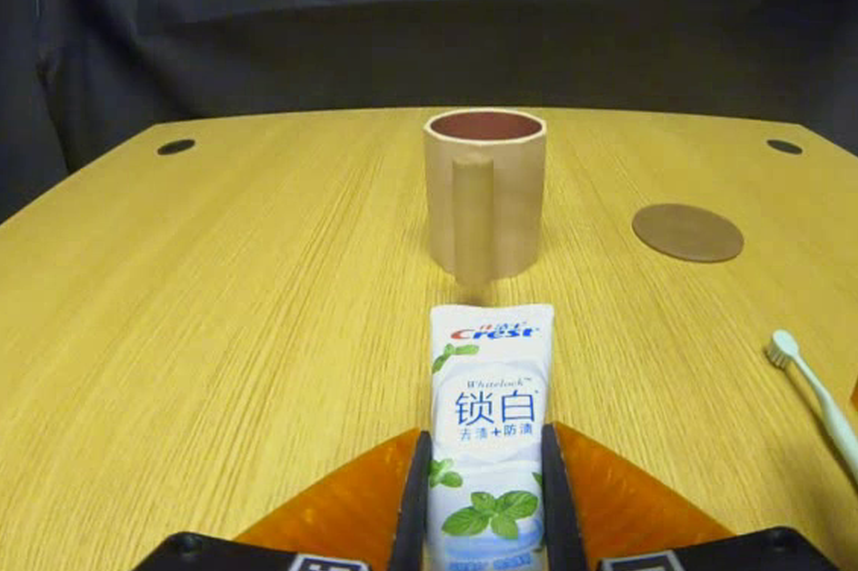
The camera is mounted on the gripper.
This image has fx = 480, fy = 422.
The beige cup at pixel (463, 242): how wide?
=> 6.4 centimeters
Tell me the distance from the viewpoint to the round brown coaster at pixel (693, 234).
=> 33.0 centimeters
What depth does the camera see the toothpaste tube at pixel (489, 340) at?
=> 14.9 centimeters
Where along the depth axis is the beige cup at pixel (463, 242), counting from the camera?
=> 25.3 centimeters
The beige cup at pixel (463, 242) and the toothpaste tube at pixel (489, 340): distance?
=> 11.0 centimeters
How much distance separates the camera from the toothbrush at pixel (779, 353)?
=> 21.3 centimeters
